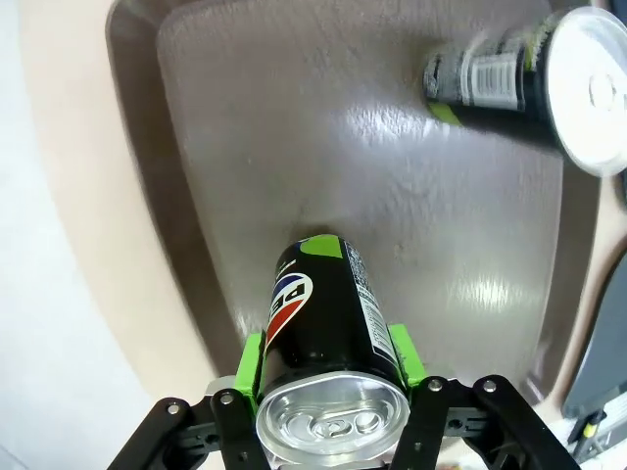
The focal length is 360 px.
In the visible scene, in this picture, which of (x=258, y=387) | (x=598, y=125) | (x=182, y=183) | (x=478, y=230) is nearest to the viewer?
(x=598, y=125)

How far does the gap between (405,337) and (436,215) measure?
106mm

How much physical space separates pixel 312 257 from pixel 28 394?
1.335 ft

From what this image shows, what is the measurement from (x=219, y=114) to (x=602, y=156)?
0.180 meters

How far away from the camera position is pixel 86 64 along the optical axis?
0.166 meters

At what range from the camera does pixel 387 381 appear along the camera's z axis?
9.8 centimetres

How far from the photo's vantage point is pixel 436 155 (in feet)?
0.646

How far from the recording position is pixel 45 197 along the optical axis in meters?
0.200

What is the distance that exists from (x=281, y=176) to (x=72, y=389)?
0.311 meters

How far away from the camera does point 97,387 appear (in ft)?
0.919

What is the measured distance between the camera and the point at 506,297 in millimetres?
242

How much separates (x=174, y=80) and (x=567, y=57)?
18.5 centimetres

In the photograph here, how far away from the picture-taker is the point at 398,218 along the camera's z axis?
0.699 feet

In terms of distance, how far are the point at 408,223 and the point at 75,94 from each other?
22.6 cm

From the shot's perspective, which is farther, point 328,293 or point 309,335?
point 328,293

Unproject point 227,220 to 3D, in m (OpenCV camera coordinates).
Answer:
(-0.052, -0.011, 0.210)

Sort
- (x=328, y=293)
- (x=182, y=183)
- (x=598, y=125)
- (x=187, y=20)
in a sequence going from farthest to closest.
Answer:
(x=182, y=183) > (x=187, y=20) > (x=328, y=293) > (x=598, y=125)

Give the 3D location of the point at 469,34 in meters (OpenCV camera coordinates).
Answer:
(0.090, -0.118, 0.167)

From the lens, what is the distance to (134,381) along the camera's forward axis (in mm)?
274

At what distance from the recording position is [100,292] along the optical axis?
23.3 cm

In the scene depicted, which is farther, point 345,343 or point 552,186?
point 552,186

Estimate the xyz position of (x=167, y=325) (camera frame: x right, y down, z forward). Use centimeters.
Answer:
(-11.0, 6.4, 24.5)

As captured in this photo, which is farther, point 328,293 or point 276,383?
point 328,293
